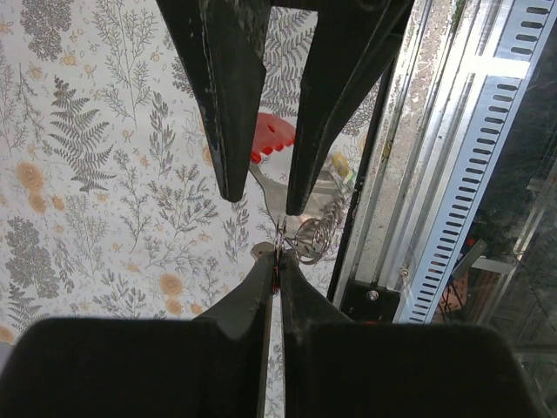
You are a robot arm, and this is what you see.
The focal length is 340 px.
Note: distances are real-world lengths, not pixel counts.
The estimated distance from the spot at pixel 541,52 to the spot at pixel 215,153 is 36 cm.
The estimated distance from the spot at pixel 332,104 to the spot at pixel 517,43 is 34 cm.
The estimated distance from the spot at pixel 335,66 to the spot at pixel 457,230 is 37 cm.
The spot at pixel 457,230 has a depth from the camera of 40 cm.
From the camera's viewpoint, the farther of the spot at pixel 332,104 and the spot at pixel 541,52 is the spot at pixel 541,52.
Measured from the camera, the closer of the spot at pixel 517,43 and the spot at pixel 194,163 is the spot at pixel 517,43.
